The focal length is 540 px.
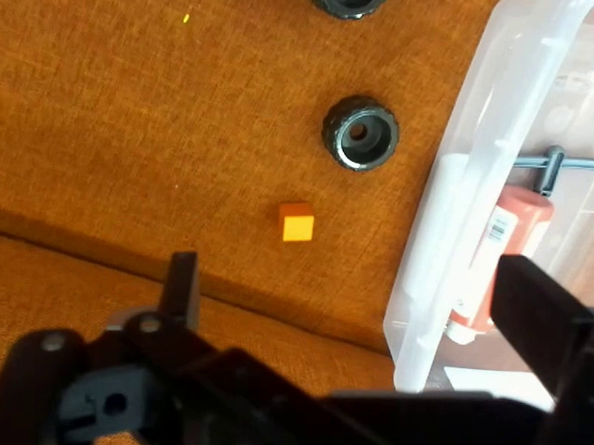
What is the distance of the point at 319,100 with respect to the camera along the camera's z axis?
0.458 meters

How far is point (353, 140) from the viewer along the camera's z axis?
1.538 ft

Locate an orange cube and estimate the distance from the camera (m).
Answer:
(297, 227), 0.482 m

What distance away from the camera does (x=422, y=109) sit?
0.479 m

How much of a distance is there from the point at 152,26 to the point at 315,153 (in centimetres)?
17.2

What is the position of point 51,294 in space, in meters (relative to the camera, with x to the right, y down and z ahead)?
(-0.188, 0.056, 0.403)

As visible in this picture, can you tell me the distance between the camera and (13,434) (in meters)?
0.081

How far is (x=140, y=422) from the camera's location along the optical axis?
0.375 ft

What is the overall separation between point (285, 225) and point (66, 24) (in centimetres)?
23.9

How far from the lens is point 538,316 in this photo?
143 millimetres

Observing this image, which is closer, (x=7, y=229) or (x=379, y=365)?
(x=7, y=229)

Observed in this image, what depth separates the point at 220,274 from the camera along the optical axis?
1.706 feet

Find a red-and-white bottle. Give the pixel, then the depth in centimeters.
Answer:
(521, 212), 49.0 centimeters

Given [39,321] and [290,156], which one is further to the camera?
[290,156]

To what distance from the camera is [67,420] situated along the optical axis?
100 mm

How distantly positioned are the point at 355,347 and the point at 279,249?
0.140 m

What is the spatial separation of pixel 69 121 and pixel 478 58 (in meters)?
0.336

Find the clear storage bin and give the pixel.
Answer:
[531,90]

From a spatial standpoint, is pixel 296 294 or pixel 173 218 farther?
pixel 296 294

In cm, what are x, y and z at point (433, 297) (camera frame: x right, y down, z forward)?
(10.7, 5.9, 44.4)
